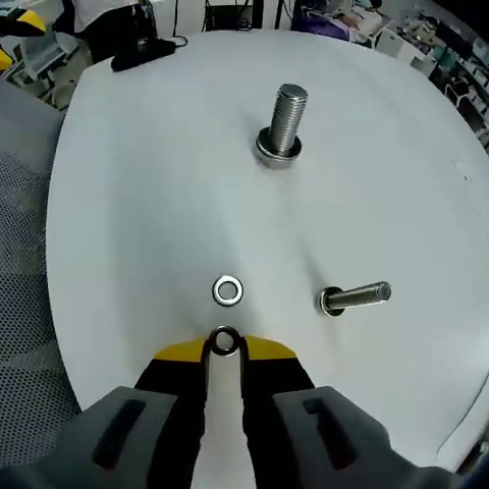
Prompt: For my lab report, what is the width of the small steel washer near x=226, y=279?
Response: Approx. 1.8 cm

